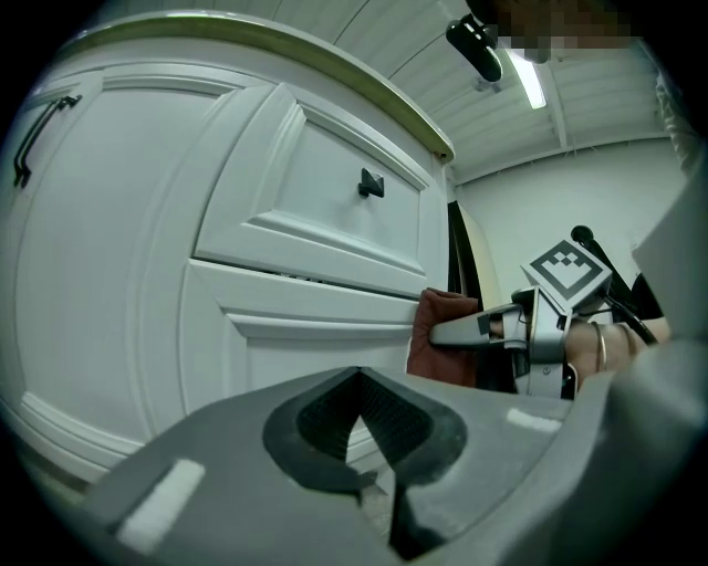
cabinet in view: Yes
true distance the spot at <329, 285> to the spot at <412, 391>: 4.2 inches
